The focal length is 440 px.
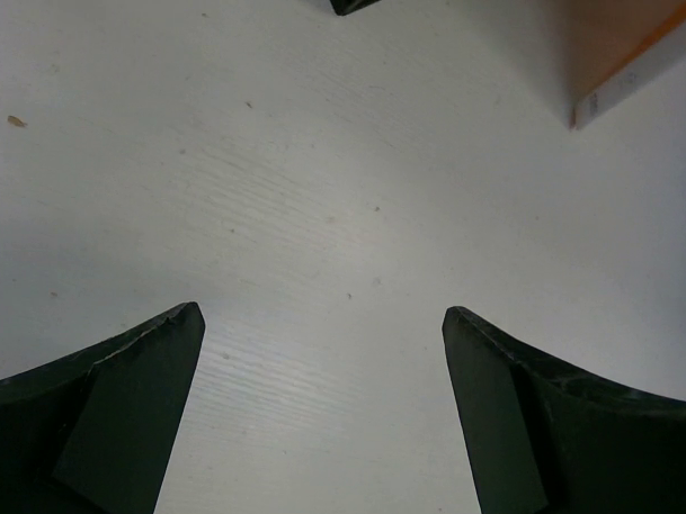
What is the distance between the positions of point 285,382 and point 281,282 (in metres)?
0.059

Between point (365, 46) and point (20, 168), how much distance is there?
19.0 cm

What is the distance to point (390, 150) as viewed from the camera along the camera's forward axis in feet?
0.890

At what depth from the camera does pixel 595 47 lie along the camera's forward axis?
33.3 centimetres

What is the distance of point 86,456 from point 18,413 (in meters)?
0.023

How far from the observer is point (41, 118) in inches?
7.80

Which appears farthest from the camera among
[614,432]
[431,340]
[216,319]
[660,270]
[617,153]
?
[660,270]

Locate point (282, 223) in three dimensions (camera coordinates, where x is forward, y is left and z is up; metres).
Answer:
(0.248, 0.034, 0.019)

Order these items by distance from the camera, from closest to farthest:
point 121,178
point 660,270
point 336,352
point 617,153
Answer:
point 121,178 → point 336,352 → point 617,153 → point 660,270

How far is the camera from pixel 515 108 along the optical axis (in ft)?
1.010

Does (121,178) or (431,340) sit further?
(431,340)

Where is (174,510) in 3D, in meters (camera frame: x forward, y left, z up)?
(0.237, 0.093, -0.139)

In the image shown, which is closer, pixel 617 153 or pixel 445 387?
pixel 445 387

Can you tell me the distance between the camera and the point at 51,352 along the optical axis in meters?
0.207

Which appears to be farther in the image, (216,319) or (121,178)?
(216,319)

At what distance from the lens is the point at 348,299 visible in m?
0.268

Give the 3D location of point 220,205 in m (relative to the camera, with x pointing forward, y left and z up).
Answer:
(0.233, 0.065, 0.027)

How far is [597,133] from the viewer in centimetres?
34.2

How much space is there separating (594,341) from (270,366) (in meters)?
0.271

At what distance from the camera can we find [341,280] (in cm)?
26.6

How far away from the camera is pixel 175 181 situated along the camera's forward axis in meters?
0.223

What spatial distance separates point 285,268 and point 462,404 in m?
0.145

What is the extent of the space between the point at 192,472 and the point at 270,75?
0.726 feet
